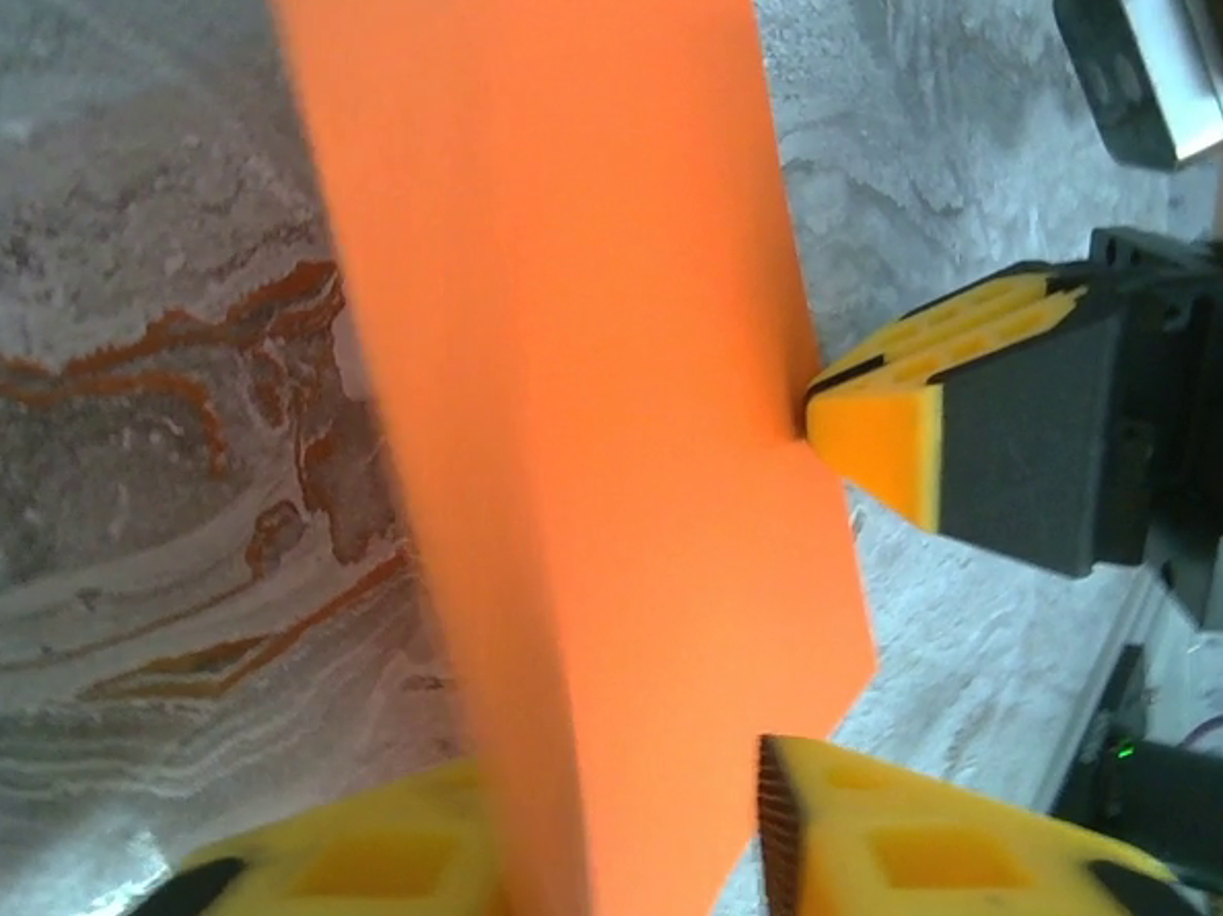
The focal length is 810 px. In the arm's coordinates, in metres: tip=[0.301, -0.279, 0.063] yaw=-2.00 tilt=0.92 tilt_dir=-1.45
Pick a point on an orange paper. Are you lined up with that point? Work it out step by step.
Orange paper: at (544, 155)
Spot straight below the gripper: (421, 696)
Offset right in the picture ≈ 0.021 m
Offset up in the picture ≈ 0.090 m
Picture right, in the arm's axes = (cos(yaw), sin(yaw)) = (cos(-2.00), sin(-2.00)) = (-0.416, -0.909)
Picture up, in the arm's axes = (-sin(yaw), cos(yaw)) = (0.909, -0.416)
Move = offset right · picture right + offset up · picture up = 0.021 · (-0.416, -0.909) + 0.090 · (0.909, -0.416) = (0.073, -0.057) m
Target = tip + move = (0.301, -0.279) + (0.073, -0.057) = (0.374, -0.336) m
Length of the move = √(0.073² + (-0.057)²) = 0.093 m
Lined up (within 0.02 m)? 0.093 ≥ 0.02, so no
